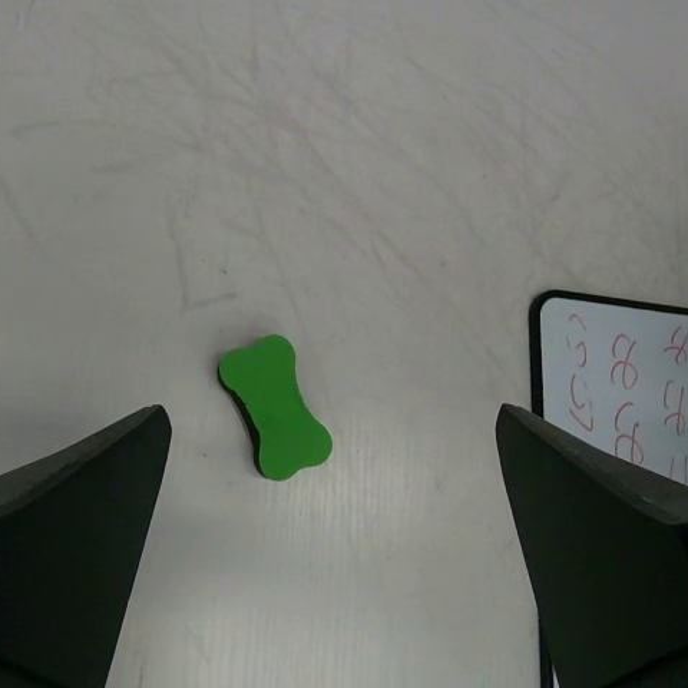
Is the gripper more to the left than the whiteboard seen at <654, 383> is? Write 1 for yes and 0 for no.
1
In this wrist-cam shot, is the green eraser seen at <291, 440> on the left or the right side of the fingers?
The answer is left.
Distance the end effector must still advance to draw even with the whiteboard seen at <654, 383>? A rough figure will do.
Roughly 15 centimeters ahead of the tips.
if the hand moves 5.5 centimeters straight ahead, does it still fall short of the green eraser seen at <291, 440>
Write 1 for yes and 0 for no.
1
